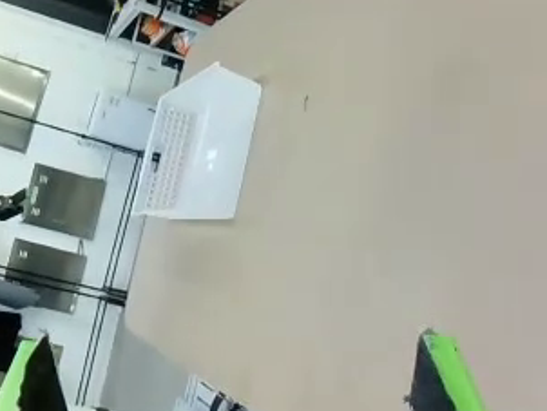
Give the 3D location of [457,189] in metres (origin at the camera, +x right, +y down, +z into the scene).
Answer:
(0.142, -0.011, 0.496)

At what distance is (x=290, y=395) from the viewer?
636mm

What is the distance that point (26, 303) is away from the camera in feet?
13.052

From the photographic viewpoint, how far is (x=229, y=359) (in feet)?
2.562

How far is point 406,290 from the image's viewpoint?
521mm

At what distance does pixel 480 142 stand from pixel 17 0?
4.227 metres

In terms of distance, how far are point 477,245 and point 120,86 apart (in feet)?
13.584

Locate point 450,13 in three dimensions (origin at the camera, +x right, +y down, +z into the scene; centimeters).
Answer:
(15.7, -16.7, 55.2)

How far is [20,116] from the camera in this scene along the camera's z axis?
158.71 inches

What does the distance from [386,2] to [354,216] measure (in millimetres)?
225

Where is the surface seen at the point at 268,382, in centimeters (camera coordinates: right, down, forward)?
(-0.3, 18.7, 68.0)

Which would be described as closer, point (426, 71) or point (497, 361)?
point (497, 361)

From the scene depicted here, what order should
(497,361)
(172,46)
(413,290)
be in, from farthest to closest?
(172,46)
(413,290)
(497,361)

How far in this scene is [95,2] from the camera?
4288 mm

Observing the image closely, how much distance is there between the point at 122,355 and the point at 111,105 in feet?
5.296

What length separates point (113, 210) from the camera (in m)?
4.328

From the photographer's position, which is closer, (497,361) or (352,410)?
(497,361)

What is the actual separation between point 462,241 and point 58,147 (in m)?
4.004

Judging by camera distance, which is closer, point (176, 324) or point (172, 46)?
point (176, 324)

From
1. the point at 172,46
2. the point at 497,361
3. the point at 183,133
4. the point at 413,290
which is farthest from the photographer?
the point at 172,46

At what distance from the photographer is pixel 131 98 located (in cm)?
420.7

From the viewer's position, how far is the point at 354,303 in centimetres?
58.2

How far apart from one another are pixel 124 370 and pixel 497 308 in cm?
386.3
